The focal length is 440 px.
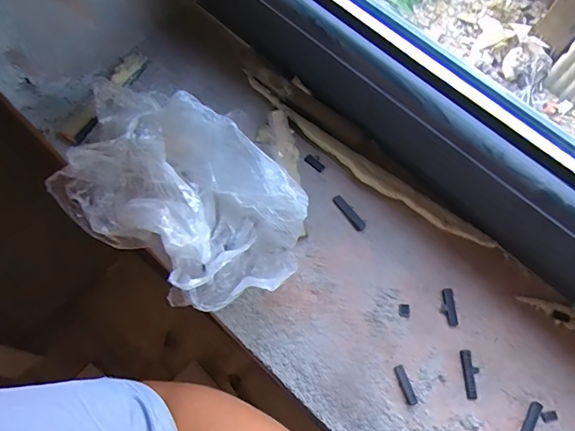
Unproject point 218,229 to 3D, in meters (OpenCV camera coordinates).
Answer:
(-0.061, 0.012, 0.383)

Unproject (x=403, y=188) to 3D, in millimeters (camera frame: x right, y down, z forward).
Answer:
(116, -27, 436)

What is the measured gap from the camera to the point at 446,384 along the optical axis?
1.244ft

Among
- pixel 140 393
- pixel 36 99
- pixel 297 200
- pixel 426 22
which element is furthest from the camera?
pixel 426 22

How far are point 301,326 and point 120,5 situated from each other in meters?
0.38

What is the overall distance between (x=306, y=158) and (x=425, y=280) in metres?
0.17

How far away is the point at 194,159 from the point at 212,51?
0.961ft

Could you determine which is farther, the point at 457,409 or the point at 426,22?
the point at 426,22

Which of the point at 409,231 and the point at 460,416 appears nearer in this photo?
the point at 460,416

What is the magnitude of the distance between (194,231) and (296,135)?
0.17 metres

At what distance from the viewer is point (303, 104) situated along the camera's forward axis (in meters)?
0.46

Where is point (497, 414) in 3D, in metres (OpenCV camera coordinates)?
(0.178, 0.169, 0.372)

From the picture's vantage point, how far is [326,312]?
402mm

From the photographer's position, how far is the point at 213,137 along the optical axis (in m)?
0.39

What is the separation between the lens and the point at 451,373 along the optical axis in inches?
15.04

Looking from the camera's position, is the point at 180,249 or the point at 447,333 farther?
the point at 447,333

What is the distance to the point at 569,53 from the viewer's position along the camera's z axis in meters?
2.32

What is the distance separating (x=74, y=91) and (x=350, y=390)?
16.77 inches

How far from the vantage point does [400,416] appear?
36.9 cm

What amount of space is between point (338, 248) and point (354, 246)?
1.5cm

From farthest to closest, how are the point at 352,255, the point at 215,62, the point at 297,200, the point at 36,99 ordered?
the point at 215,62 → the point at 36,99 → the point at 352,255 → the point at 297,200

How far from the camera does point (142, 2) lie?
487mm

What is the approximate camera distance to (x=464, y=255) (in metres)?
0.42
